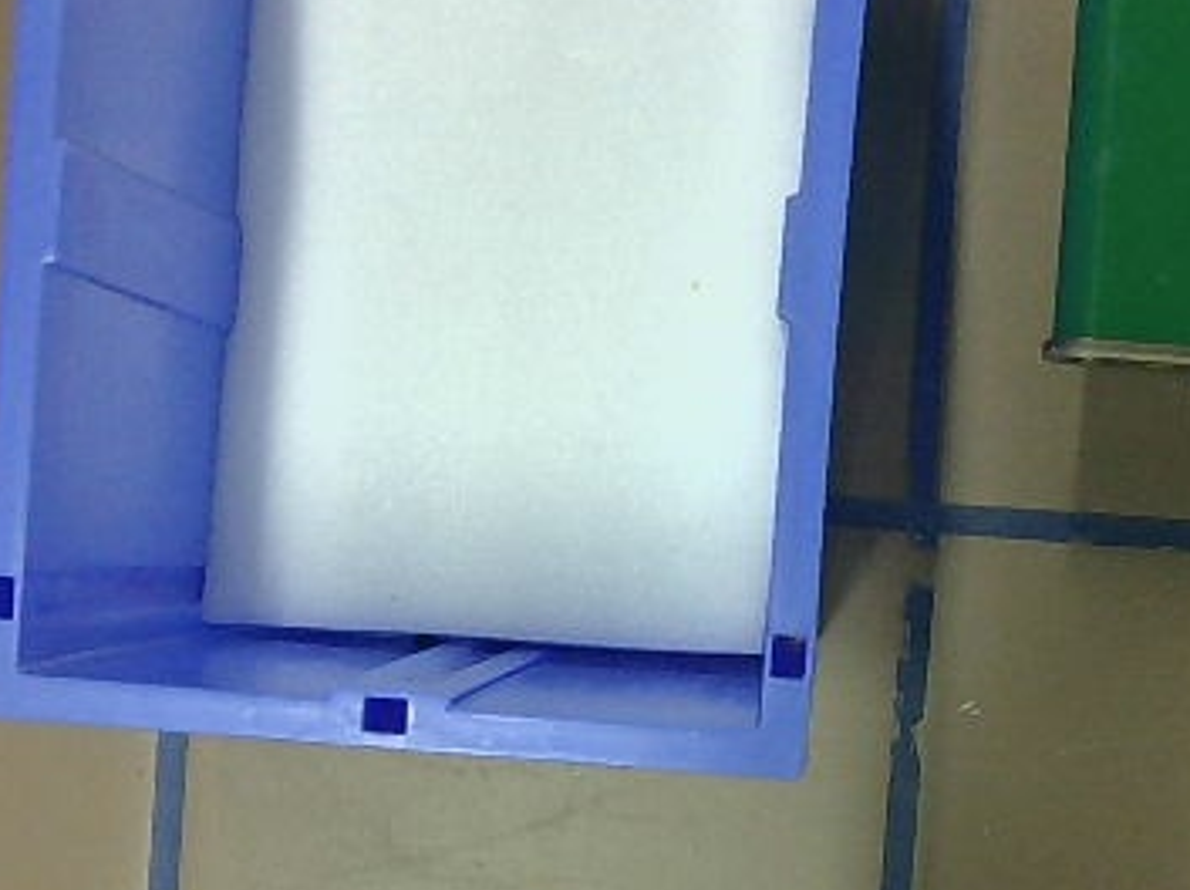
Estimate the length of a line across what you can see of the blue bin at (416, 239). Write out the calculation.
Actual size ~ 20.0 cm
Edges: (6, 211), (840, 269)
Size in the image = sqrt((840 - 6)**2 + (269 - 211)**2) = 836 px
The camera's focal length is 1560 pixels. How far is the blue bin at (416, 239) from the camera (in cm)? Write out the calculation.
Distance from the camera = focal length * actual size / size in the image = 1560 * 20.0 / 836 = 37.3 cm
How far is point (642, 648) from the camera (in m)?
0.478
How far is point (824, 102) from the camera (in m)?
0.375
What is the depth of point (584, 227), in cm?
47.8
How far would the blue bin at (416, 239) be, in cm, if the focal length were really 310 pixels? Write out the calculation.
Distance from the camera = focal length * actual size / size in the image = 310 * 20.0 / 836 = 7.4 cm
